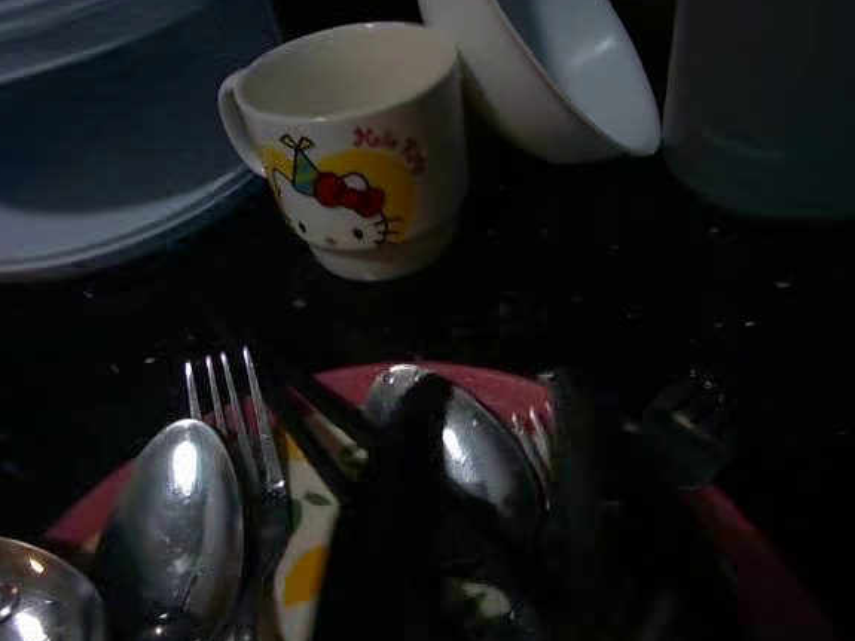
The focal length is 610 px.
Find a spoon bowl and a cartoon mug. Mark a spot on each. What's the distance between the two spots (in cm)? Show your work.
Spoon bowl: pixel (481, 455), depth ≈ 15.6 cm
Cartoon mug: pixel (356, 145), depth ≈ 21.1 cm
Difference in the image plane ≈ 10.4 cm
Depth difference = 21.1 − 15.6 = 5.5 cm
Distance = √(difference in the image plane² + depth difference²) = √(10.4² + 5.5²) = 11.8 cm
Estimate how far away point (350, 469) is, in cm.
18.2
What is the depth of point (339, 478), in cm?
17.8
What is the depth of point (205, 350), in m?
0.248
